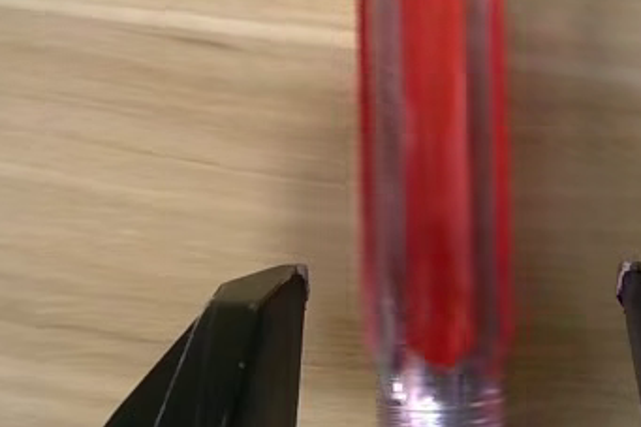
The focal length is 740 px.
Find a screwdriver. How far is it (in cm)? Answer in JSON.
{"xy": [433, 44], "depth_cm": 11.2}
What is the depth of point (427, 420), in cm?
10.7
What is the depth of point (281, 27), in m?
0.14
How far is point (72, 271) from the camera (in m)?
0.13
